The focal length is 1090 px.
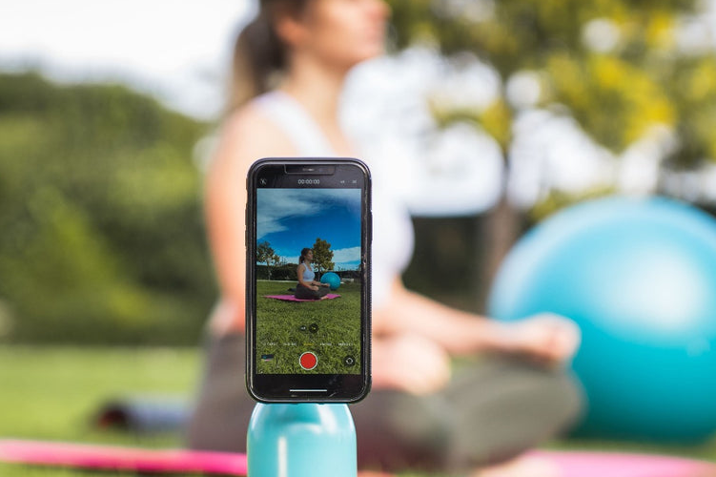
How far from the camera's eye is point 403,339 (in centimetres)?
352

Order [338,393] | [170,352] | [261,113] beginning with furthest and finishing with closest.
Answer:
[170,352] > [261,113] > [338,393]

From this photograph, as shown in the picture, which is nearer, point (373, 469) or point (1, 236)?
point (373, 469)

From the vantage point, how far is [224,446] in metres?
3.66

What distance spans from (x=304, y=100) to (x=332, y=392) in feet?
7.65

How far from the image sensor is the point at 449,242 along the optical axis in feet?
57.9

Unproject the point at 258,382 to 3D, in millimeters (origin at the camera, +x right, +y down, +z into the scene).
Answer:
(-125, 181, 1368)

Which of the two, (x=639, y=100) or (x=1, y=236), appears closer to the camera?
(x=639, y=100)

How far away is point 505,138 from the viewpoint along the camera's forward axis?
12.8 m

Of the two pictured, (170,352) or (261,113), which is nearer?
(261,113)

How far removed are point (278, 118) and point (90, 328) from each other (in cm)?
1354

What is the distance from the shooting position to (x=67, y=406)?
23.0ft

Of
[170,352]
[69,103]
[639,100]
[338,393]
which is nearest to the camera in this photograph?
[338,393]

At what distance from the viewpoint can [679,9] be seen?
1337 cm

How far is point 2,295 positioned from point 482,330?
1425 cm

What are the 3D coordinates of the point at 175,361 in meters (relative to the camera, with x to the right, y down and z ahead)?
(-2.29, 1.54, 13.53)

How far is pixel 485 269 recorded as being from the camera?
13.7 metres

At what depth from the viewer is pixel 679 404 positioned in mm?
5539

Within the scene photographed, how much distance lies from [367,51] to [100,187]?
15.1 m

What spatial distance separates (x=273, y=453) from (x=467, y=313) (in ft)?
51.8

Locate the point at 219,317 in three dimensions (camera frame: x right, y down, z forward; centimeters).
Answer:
(-46, 26, 363)

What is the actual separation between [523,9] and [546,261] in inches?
283

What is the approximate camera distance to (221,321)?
3564 mm
